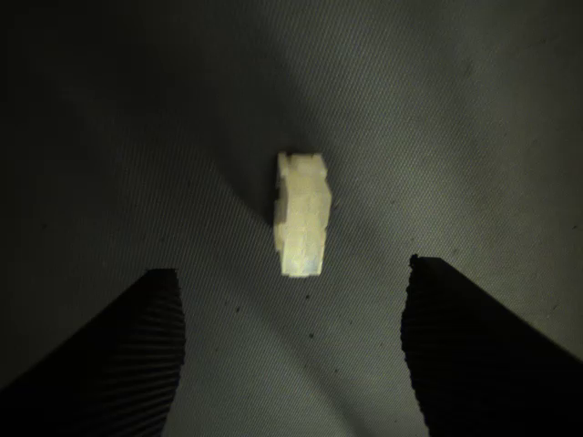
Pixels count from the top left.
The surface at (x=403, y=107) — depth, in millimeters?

156 millimeters.

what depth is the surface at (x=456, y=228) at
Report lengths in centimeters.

17.7 centimeters.

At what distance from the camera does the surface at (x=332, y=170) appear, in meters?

0.163 meters.

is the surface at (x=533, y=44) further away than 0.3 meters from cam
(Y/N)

N.

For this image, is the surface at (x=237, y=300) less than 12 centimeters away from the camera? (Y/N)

N.

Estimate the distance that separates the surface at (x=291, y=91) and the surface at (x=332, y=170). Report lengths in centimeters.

2.7 centimeters.

